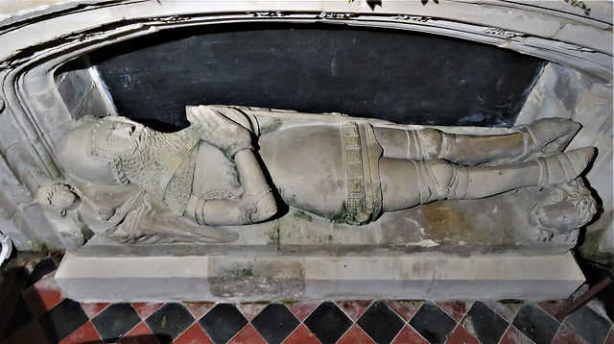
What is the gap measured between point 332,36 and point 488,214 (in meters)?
1.61

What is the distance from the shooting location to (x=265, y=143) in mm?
2697

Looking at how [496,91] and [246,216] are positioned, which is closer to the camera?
[246,216]

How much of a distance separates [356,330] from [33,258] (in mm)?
2591

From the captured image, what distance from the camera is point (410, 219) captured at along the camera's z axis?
282 centimetres

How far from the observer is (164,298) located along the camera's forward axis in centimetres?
297

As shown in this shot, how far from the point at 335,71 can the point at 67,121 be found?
72.9 inches

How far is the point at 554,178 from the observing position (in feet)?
8.50

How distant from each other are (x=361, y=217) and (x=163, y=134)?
1.39m

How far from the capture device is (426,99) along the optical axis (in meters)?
3.13

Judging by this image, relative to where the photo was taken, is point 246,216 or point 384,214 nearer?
point 246,216

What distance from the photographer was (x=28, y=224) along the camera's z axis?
3.07 m

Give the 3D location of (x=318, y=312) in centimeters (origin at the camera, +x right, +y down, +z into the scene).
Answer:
(9, 101, 294)

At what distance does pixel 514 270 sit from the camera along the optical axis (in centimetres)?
278

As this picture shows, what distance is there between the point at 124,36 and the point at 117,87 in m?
0.84

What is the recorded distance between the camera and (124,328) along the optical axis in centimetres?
288

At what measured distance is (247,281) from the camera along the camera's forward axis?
2768mm

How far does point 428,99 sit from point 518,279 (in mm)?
1418

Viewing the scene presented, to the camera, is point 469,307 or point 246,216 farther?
point 469,307

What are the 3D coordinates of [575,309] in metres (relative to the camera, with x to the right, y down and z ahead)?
(1.88, 0.96, 2.86)

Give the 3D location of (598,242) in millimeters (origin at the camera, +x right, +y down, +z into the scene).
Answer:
(2195, 531, 3084)
